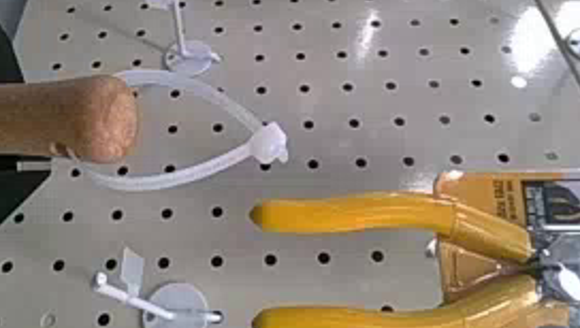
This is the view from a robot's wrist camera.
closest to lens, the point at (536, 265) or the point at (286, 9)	The point at (536, 265)
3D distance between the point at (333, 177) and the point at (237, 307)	9.4 centimeters
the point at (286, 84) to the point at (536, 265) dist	18.8 centimeters
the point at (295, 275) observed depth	25.0 centimeters
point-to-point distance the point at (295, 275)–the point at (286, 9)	20.2 centimeters
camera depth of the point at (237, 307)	24.0 centimeters
